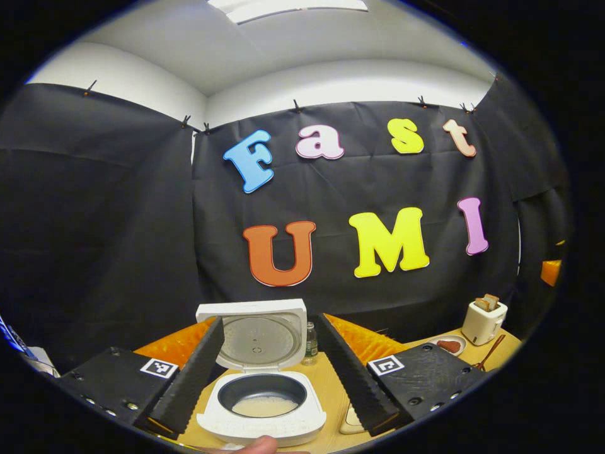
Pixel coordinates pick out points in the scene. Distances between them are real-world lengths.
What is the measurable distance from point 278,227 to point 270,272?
21.1 cm

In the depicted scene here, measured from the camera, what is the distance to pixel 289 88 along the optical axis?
1.084 m

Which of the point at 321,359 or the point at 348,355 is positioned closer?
the point at 348,355

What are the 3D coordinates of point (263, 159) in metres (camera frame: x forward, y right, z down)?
(0.907, -0.182, -0.372)

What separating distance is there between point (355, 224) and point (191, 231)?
727 millimetres

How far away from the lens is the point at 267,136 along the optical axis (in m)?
0.931

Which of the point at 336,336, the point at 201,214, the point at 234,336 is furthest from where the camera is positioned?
the point at 201,214

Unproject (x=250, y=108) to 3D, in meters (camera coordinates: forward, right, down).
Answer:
(1.077, -0.309, -0.886)

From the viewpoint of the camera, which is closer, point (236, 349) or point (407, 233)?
point (236, 349)

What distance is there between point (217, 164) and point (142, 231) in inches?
21.56

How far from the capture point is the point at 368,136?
848 mm

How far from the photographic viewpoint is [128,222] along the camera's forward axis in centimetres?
55.4

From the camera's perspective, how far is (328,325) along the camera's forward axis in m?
0.125

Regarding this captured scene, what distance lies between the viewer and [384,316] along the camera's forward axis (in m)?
0.705

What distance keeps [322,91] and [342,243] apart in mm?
1093

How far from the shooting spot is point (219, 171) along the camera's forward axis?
92.2cm

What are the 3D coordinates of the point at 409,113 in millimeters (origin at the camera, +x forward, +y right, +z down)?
(810, 607, -681)

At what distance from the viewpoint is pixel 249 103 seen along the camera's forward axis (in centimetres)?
109.9

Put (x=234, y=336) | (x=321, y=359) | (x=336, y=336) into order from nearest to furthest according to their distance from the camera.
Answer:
(x=336, y=336) < (x=234, y=336) < (x=321, y=359)

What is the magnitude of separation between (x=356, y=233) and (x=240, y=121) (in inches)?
36.65

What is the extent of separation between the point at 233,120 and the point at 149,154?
2.086 feet

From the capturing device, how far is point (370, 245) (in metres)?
0.768

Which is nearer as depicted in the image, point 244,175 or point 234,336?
point 234,336
